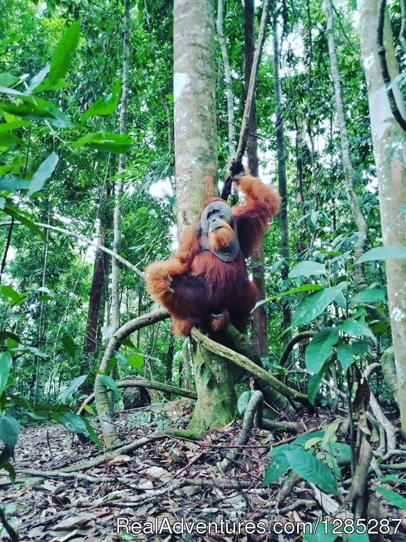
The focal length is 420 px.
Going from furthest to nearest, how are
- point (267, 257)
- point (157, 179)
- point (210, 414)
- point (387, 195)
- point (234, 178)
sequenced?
point (267, 257), point (157, 179), point (234, 178), point (210, 414), point (387, 195)

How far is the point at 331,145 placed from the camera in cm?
557

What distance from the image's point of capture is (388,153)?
238 cm

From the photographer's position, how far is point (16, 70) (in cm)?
931

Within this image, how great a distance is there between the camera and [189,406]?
425cm

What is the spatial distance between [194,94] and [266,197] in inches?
44.8

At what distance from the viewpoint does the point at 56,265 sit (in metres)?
9.94

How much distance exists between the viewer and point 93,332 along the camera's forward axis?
9.13 m

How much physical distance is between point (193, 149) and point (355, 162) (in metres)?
2.81

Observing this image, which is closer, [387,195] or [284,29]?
[387,195]

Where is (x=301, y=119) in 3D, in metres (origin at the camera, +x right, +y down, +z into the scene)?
(1.43, -2.18, 6.03)

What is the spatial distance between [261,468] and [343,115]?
2958mm

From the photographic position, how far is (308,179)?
583cm

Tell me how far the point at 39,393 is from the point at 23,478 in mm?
5636

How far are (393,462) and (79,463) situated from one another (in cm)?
195

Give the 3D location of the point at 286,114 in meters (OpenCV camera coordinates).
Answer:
(1.29, -2.42, 6.46)

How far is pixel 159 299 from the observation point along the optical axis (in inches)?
137

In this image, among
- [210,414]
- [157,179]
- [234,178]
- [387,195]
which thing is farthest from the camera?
[157,179]

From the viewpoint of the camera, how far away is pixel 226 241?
3.44 m

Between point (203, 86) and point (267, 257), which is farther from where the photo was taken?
point (267, 257)

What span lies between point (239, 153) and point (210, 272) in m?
1.06

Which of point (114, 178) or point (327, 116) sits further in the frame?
point (327, 116)

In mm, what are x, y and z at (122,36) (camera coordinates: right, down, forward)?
(-1240, -3606, 6441)
